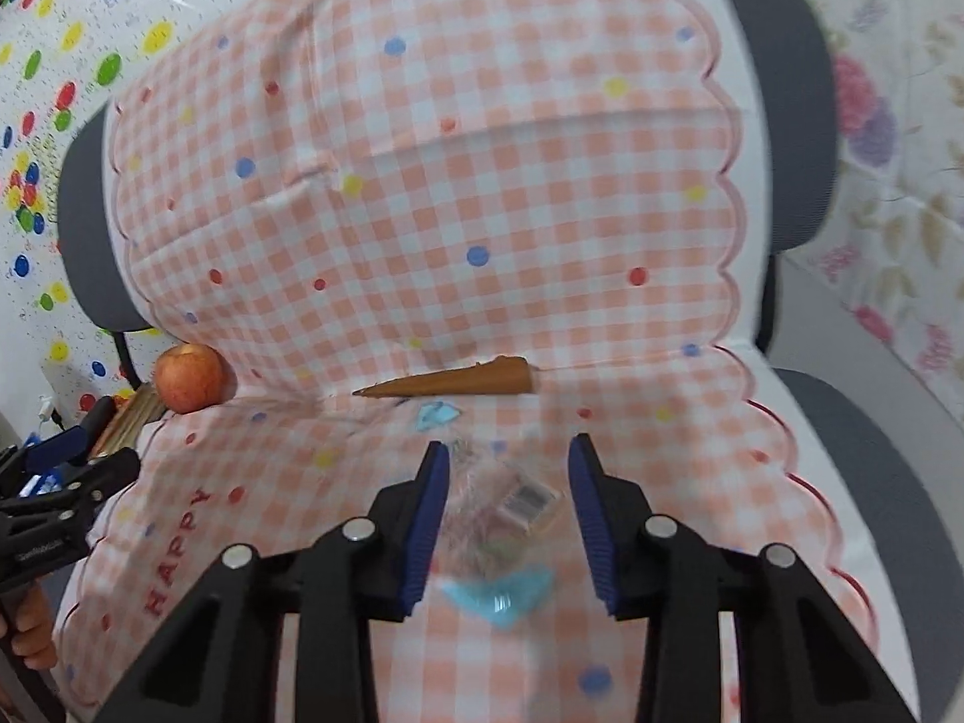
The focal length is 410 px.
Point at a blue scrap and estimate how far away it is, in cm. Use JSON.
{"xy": [436, 415], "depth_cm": 28.1}
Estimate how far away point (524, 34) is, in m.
0.208
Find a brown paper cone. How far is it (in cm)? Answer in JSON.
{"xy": [458, 382], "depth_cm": 29.5}
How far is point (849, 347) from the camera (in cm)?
41.3
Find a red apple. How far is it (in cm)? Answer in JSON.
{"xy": [189, 378], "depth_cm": 31.1}
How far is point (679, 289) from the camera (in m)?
0.291
